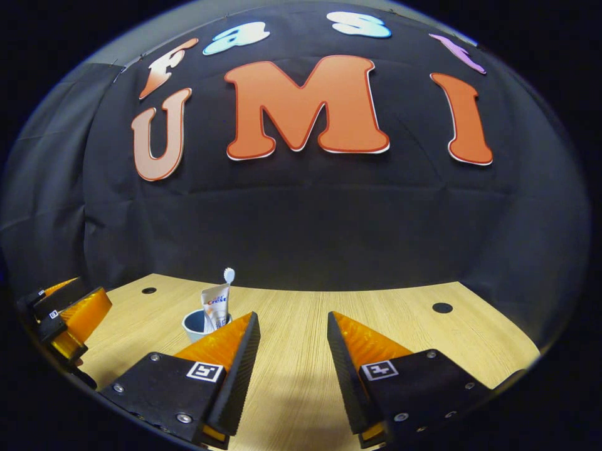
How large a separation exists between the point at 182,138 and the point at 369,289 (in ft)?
2.023

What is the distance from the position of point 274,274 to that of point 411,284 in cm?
34.7

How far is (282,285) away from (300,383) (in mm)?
292

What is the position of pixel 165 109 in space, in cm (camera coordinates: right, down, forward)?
(-34.4, -35.1, 35.0)

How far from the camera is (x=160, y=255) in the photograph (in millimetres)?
515

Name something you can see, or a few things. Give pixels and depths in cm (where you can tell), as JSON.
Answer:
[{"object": "desktop", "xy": [419, 332], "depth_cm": 28.7}, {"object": "cup", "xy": [195, 324]}, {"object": "toothbrush", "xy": [229, 275]}, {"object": "toothpaste", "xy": [216, 307]}]

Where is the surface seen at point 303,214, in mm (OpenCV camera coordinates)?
(5, -25, 408)

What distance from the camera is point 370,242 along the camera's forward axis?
0.409 metres

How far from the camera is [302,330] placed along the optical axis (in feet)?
1.134

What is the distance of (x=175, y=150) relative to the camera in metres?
0.389

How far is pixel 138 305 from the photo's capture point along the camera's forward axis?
1.243ft

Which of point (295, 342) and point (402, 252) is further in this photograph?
point (402, 252)

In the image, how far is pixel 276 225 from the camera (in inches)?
16.72

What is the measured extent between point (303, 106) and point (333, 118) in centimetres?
6.6

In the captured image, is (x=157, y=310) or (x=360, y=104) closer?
(x=360, y=104)

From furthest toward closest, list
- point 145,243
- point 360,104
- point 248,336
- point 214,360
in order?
point 145,243 → point 360,104 → point 248,336 → point 214,360

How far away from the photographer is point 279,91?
32.0 centimetres

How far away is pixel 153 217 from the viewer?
468 millimetres
